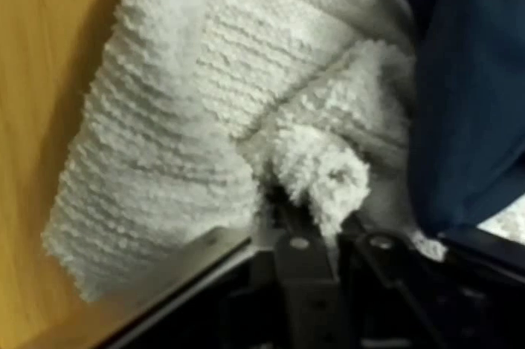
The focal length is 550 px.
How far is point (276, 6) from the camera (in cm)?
14.8
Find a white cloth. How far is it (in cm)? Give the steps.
Position in the image: (250, 96)
Endpoints: (86, 104), (412, 64)
Size in the image = sqrt((412 - 86)^2 + (104 - 64)^2) = 328 px
True size: about 9.0 cm
Depth = focal length * true size / size in the image = 550 * 9.0 / 328 = 15.1 cm
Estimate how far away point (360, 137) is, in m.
0.15
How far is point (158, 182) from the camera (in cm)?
15.1
